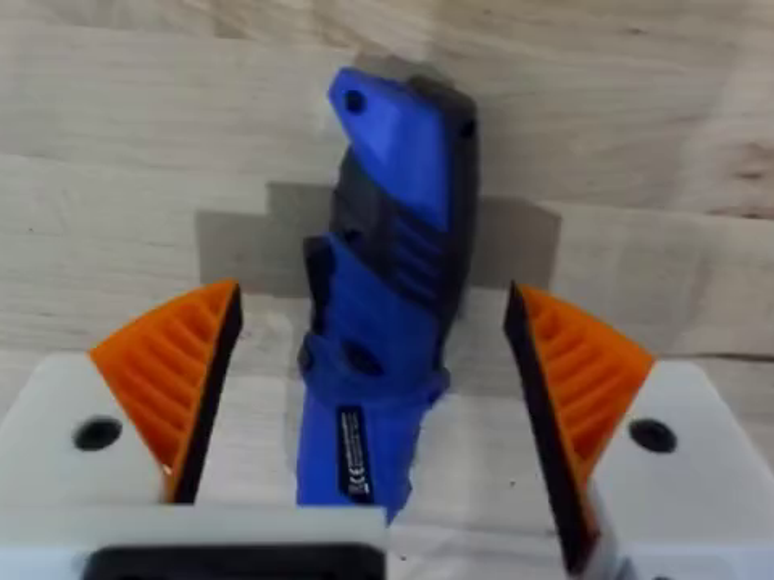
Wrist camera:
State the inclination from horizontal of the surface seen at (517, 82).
0 deg.

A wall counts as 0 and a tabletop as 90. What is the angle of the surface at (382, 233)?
75 deg.

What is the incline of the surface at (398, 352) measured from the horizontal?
10 deg.

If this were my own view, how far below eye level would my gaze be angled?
59 deg.

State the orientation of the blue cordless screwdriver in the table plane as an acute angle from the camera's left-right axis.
84 deg.

